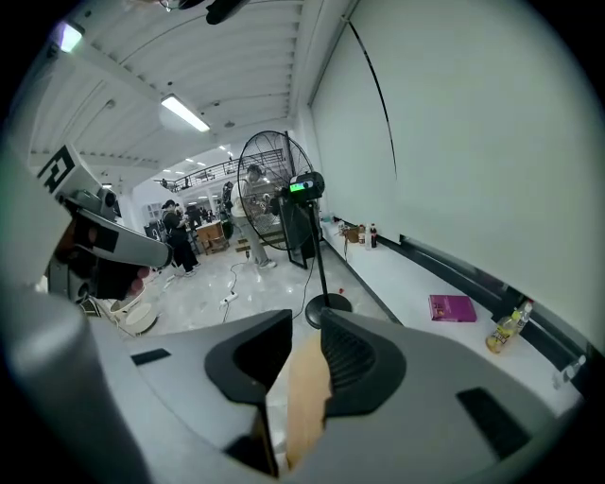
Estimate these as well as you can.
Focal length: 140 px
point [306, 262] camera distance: 7.2 ft.
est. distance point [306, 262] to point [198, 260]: 9.7 ft.
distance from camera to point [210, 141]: 9.0 ft.
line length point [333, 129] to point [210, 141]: 10.3 ft.
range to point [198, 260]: 10.5 ft.
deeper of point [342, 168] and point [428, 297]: Point [342, 168].
